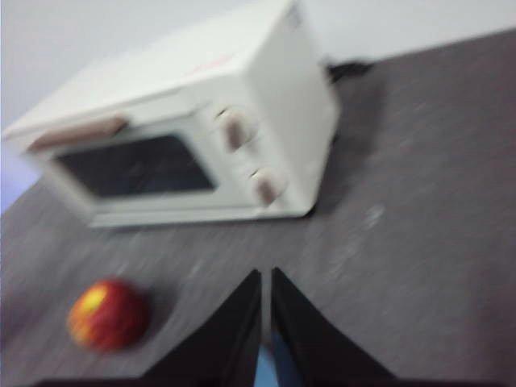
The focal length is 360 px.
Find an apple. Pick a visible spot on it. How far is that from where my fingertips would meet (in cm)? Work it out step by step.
Where the fingertips would meet: at (267, 279), depth ≈ 12.3 cm
Apple: at (110, 316), depth ≈ 35.8 cm
Ahead = object depth - fingertip depth = 35.8 - 12.3 = 23.5 cm
Right of the fingertips ≈ -15.2 cm
Down from the fingertips ≈ 9.2 cm
Distance = √(ahead² + right² + down²) = √(23.5² + (-15.2)² + 9.2²) = 29.5 cm
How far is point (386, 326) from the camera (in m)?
0.30
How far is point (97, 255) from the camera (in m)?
0.54
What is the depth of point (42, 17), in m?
0.78
